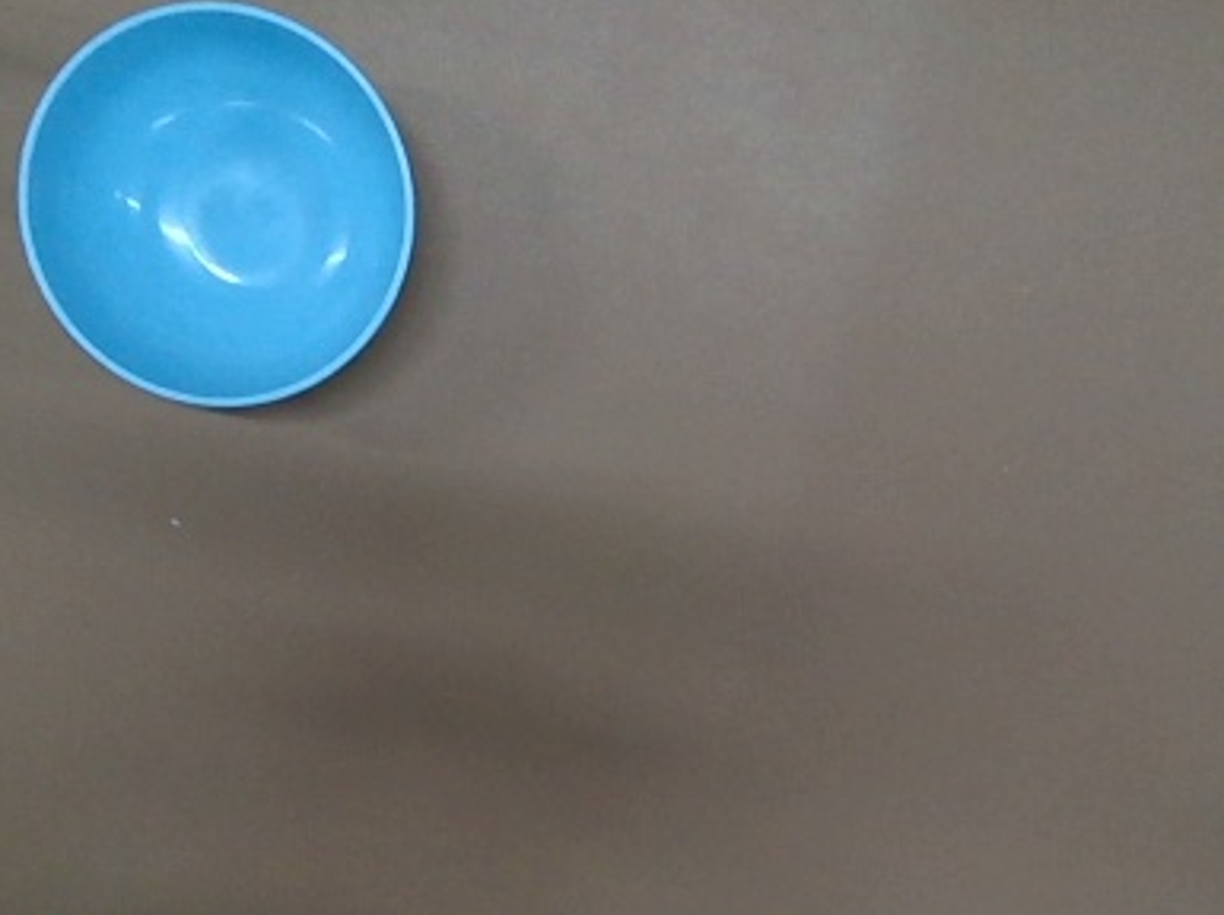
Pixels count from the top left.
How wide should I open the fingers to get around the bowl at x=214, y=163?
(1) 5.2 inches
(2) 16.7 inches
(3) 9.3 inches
1
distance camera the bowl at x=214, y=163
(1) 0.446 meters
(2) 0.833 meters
1
